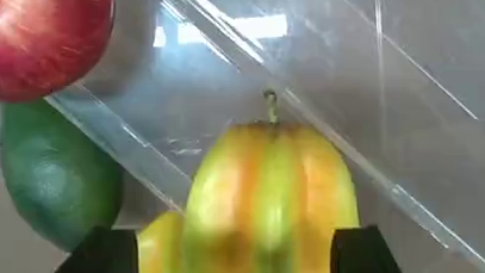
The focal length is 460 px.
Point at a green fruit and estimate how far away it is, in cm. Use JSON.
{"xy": [63, 181], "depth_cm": 23.2}
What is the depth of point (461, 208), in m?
0.317
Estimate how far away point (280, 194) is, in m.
0.169
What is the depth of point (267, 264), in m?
0.166
